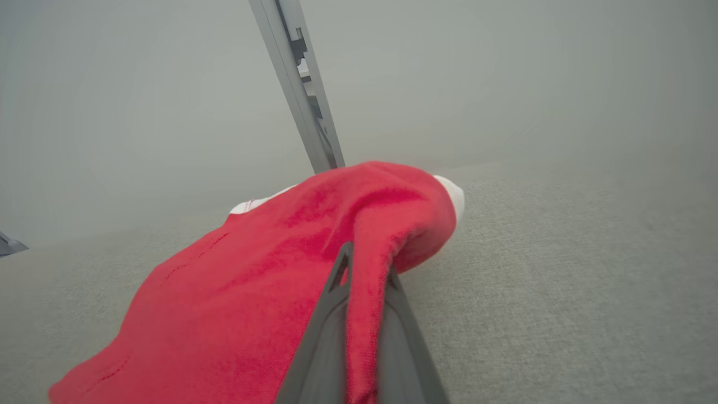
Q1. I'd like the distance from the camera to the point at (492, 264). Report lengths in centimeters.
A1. 18.3 centimeters

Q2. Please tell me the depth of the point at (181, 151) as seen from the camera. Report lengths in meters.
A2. 0.513 meters

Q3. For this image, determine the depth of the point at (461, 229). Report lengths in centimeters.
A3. 21.8 centimeters

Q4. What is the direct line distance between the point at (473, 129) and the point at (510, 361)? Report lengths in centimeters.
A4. 43.2 centimeters

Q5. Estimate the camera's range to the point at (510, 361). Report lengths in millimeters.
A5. 133 millimeters

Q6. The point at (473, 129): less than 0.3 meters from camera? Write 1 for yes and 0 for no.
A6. 0

